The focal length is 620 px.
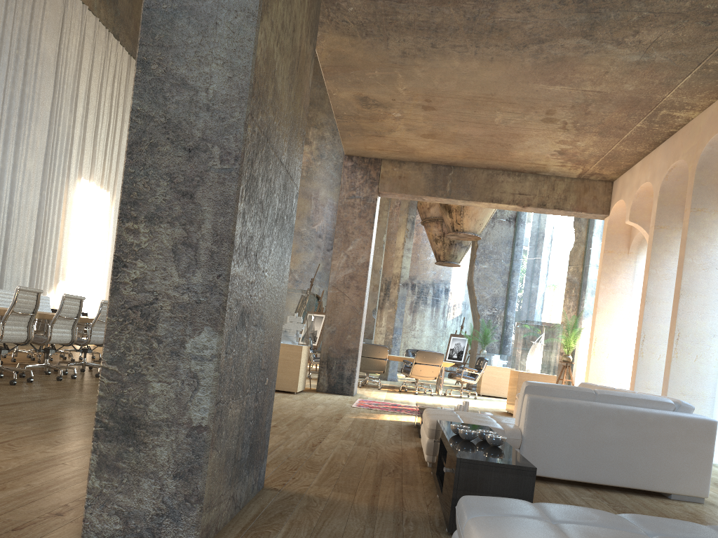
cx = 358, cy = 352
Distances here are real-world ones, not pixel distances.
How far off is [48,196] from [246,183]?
1510cm

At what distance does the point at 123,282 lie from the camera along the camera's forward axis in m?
2.28

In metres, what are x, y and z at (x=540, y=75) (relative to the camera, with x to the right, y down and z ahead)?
(1.89, -2.88, 6.41)

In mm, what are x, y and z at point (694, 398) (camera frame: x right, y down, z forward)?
(3719, 510, 6830)

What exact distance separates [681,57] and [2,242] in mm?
13601

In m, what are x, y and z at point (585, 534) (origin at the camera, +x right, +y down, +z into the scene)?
(0.65, 0.52, 1.77)

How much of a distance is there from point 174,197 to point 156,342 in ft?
1.76

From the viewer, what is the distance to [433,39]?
234 inches

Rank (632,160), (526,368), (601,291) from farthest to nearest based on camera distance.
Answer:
(526,368) > (601,291) > (632,160)

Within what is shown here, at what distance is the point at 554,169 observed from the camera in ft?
30.8

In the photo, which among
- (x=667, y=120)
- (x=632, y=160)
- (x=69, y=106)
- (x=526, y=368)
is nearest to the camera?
(x=667, y=120)

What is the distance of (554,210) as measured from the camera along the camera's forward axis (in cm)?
974

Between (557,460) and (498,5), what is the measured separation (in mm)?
3831

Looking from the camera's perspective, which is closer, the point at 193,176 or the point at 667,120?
the point at 193,176

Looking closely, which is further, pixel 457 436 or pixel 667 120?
pixel 667 120

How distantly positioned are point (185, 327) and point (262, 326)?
0.65 metres

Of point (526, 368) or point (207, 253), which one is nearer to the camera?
point (207, 253)

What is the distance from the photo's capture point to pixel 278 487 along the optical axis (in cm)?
339

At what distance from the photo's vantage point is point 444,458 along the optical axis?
3799 millimetres

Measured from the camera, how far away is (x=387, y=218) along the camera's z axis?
16838 millimetres

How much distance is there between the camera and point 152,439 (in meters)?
2.27

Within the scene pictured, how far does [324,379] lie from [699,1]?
6846 mm

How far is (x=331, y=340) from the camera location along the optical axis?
32.7ft
